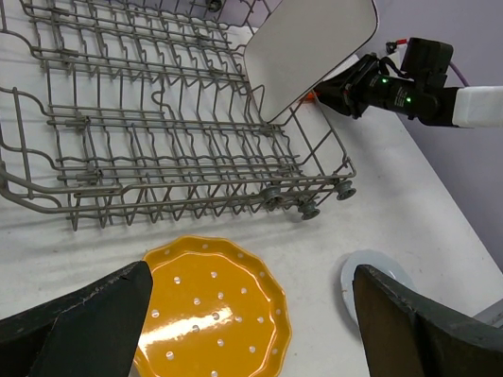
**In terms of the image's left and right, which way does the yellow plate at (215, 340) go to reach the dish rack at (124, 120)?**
Left.

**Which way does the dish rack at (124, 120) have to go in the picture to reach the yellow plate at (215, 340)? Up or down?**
Down.

